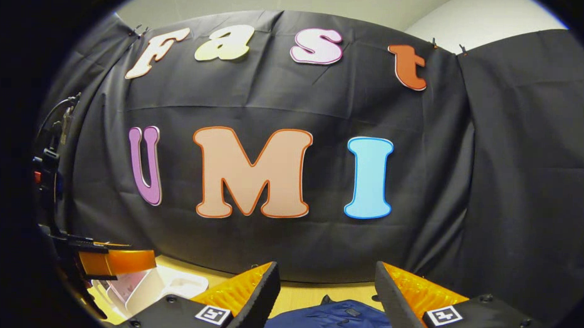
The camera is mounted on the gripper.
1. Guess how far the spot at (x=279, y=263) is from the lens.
65.3 cm
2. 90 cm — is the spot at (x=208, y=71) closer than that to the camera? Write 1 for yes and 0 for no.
1
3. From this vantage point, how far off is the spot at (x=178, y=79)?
59.8 cm
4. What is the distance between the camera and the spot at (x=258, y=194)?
63.8 cm
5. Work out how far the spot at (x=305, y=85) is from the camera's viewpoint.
67.0 cm
